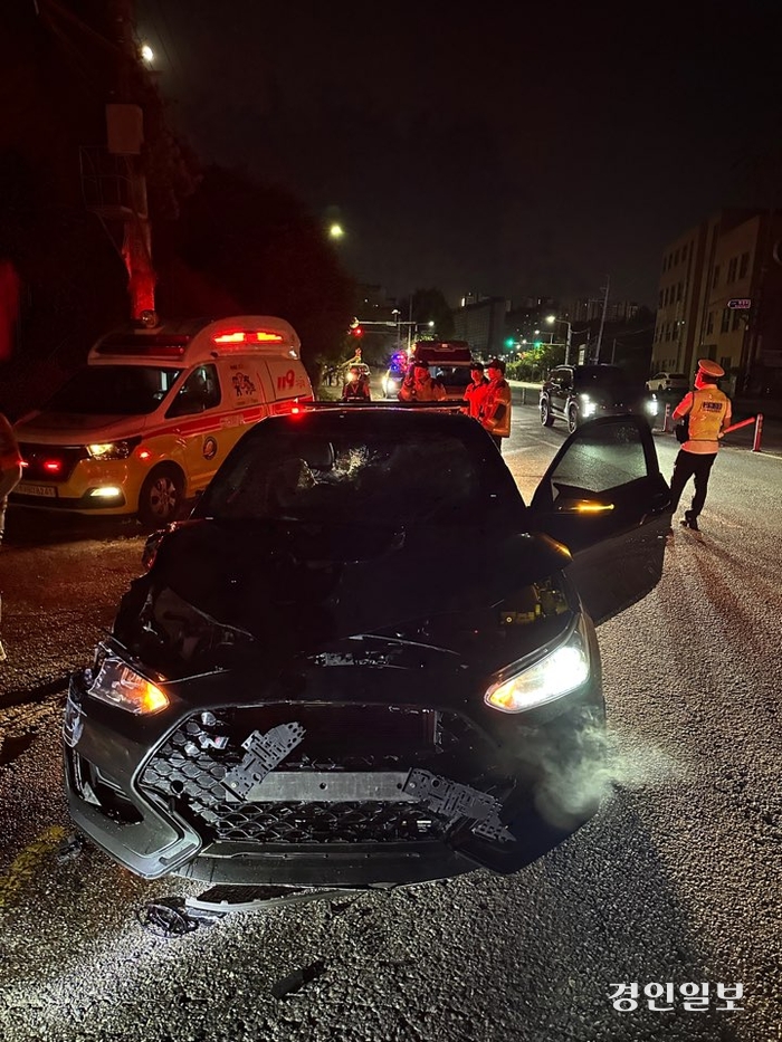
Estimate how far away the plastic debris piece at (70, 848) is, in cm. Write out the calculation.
Edge pixels: (70, 833), (70, 861)
Physical size ≈ 10.9 cm
Apparent size = 861 - 833 = 28 px
Focal length ≈ 720 px
Depth = focal length × physical size / apparent size = 720 × 10.9 / 28 = 280.3 cm
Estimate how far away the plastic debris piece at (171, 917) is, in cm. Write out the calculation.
Edge pixels: (137, 920), (198, 920)
Physical size ≈ 20.3 cm
Apparent size = 198 - 137 = 61 px
Depth = focal length × physical size / apparent size = 720 × 20.3 / 61 = 239.6 cm
